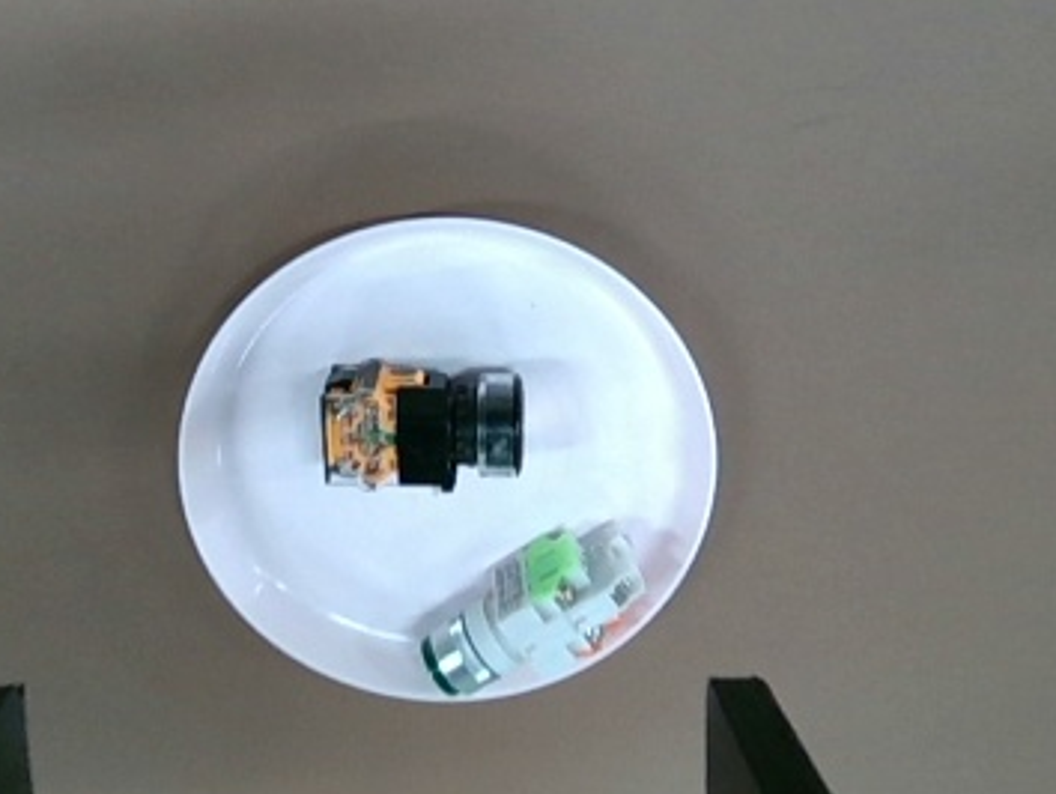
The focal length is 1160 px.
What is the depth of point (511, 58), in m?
0.371
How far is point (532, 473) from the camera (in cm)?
41.4
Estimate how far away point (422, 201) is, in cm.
38.6
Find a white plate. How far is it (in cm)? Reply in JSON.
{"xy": [347, 574], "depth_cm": 42.7}
